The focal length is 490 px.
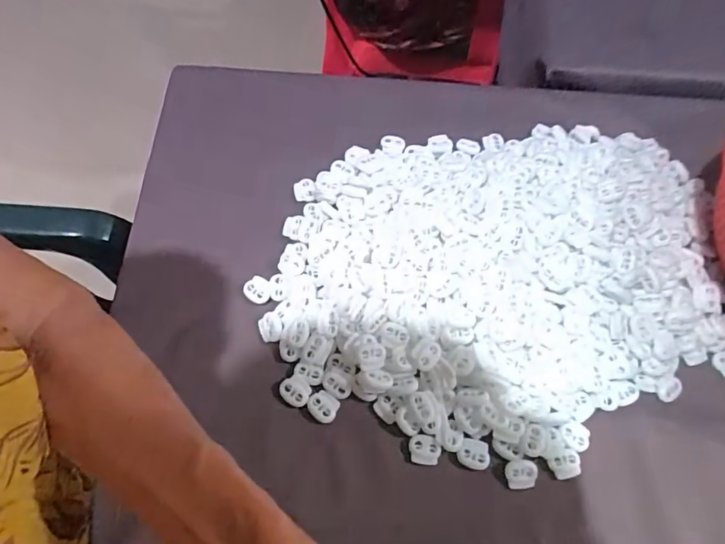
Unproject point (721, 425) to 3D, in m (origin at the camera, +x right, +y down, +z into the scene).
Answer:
(0.261, 0.112, 0.358)

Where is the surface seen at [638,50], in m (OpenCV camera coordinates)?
(0.380, -0.305, 0.678)

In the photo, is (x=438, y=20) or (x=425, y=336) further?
(x=438, y=20)

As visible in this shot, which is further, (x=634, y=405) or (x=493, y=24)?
(x=493, y=24)

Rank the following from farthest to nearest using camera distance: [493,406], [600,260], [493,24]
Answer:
[493,24] > [600,260] > [493,406]

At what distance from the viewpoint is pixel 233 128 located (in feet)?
1.512

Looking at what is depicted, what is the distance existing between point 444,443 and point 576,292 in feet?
0.494

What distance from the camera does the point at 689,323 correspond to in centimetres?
36.6

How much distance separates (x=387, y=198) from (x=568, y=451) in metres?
0.230

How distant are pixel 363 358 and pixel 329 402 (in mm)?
41

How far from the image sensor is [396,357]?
1.147 ft

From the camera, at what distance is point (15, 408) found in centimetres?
23.5

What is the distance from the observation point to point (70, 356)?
256 mm

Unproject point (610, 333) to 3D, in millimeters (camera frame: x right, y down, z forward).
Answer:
(186, 46, 369)

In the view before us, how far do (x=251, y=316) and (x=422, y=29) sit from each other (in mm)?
525

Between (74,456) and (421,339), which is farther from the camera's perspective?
(421,339)

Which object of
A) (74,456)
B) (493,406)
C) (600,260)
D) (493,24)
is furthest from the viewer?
(493,24)

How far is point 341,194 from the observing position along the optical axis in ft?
1.346

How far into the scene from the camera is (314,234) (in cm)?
40.0

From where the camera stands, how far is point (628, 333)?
0.368 m

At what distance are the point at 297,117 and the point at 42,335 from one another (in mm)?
301

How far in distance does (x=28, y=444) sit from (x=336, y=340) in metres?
0.192

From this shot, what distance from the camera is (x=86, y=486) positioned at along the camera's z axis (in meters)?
0.294
